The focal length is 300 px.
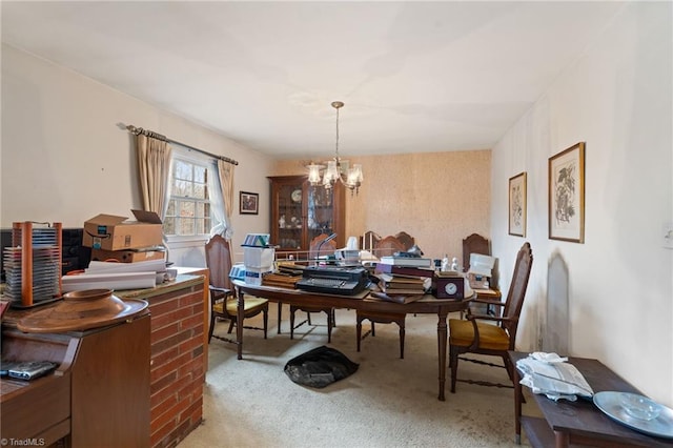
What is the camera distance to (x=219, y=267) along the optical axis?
10.4ft

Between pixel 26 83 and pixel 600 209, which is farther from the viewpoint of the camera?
pixel 26 83

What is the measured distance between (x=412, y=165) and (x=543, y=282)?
2.78m

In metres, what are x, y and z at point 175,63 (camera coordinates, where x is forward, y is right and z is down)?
(2.16, -1.17, -1.16)

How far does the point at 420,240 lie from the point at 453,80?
2887 mm

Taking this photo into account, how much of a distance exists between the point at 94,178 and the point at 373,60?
243cm

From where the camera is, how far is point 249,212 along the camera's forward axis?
15.5ft

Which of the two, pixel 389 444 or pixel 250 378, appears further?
pixel 250 378

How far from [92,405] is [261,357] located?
6.33 feet

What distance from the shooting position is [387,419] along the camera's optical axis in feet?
6.42

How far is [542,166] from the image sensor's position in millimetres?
2596

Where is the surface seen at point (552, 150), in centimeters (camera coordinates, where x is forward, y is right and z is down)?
(238, 172, -58)

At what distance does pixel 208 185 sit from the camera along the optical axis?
13.1ft

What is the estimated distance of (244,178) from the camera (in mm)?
4613

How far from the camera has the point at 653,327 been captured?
133 cm

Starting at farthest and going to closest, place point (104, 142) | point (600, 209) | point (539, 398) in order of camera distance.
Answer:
point (104, 142) → point (600, 209) → point (539, 398)

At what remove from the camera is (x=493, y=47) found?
192 centimetres

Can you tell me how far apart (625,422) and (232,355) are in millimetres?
2706

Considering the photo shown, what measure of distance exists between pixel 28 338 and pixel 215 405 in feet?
4.54

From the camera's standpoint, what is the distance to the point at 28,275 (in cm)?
117

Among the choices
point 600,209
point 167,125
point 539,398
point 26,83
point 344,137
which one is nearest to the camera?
point 539,398

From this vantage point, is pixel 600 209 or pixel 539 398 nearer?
pixel 539 398

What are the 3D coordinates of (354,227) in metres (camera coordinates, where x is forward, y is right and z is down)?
(5.14, 0.32, 0.06)
